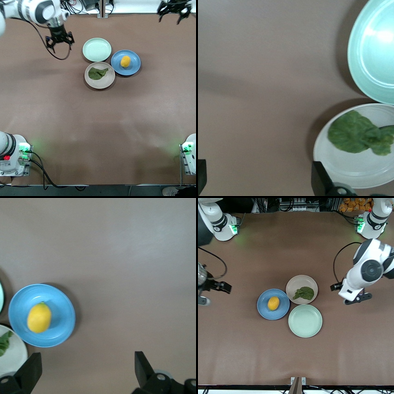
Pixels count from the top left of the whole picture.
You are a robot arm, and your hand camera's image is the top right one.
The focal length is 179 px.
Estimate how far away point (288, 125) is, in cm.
36.0
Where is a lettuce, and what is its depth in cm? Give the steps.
Position in the image: (358, 133)
Edges: (359, 152), (370, 120)
Size in pixels = √((370 − 359)² + (152 − 120)²) = 34 px
Real size ≈ 6.7 cm
Distance from the camera = focal length × real size / size in pixels = 179 × 6.7 / 34 = 35.3 cm
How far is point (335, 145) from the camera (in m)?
0.363
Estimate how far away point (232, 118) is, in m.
0.360
